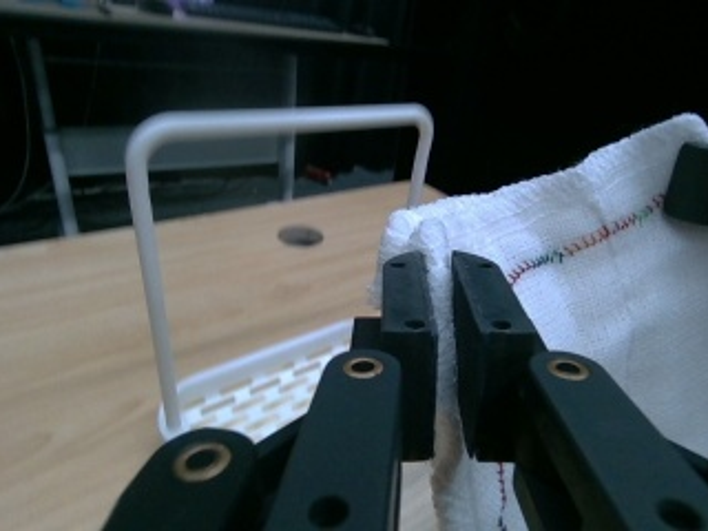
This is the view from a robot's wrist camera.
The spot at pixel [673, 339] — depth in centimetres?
13.4 centimetres.
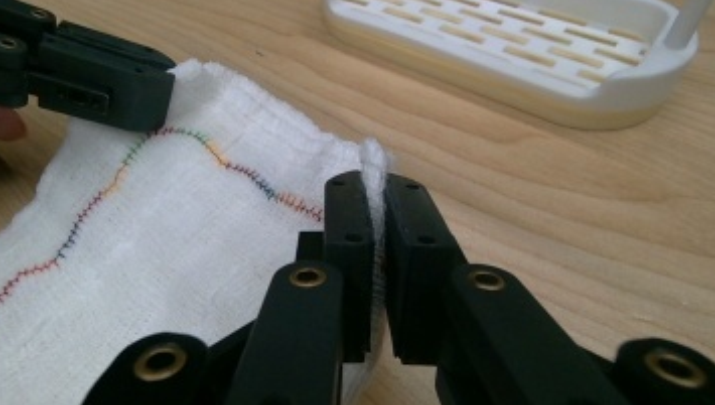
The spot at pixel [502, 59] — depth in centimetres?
18.3 centimetres.
